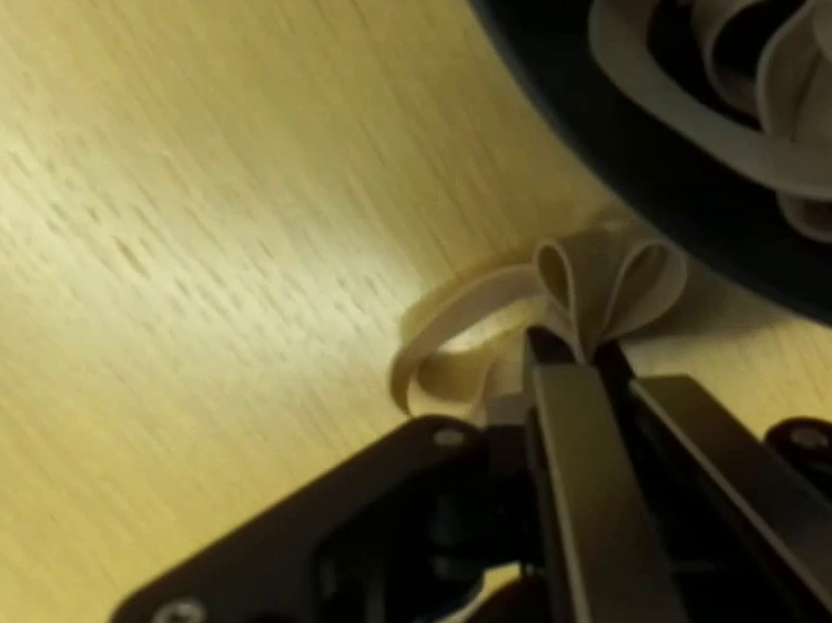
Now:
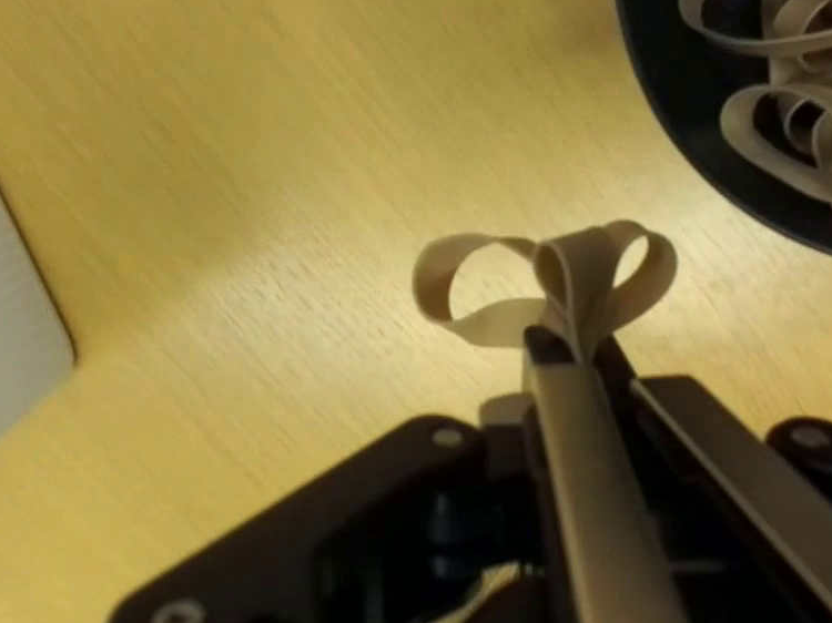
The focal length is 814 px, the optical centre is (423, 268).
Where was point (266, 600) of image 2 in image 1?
on the gripper
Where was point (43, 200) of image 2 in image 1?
out of view
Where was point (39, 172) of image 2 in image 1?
out of view
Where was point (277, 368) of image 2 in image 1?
out of view
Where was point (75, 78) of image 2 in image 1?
out of view
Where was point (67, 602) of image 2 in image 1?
out of view
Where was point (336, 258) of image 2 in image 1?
out of view
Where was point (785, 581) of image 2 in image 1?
on the gripper
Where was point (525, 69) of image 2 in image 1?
out of view
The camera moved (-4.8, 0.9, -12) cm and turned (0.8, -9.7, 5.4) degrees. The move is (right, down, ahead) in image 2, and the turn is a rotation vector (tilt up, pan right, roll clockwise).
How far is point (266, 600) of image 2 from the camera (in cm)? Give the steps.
Same point in image 1: it moves with the camera, so can't triangulate
Estimated depth ≈ 8.4 cm
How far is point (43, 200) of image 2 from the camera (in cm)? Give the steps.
Same point in image 1: out of view, so can't triangulate
Estimated depth ≈ 34.2 cm
